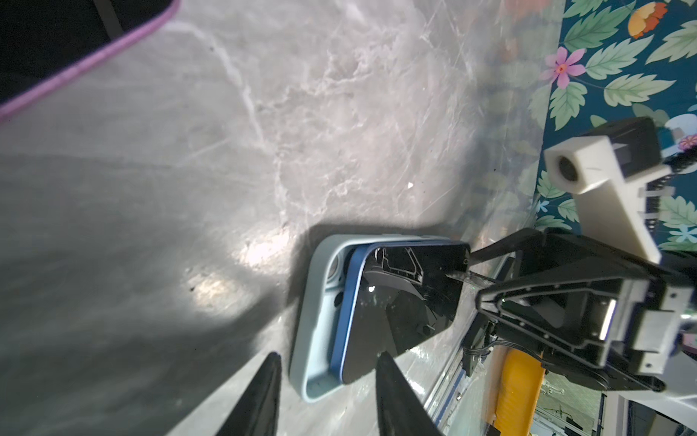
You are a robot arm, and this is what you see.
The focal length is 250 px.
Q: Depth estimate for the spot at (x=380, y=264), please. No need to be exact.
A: About 13 cm.
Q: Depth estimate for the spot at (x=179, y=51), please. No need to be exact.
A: About 6 cm.
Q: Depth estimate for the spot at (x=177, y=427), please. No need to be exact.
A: About 8 cm.
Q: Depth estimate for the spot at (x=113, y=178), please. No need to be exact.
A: About 6 cm.
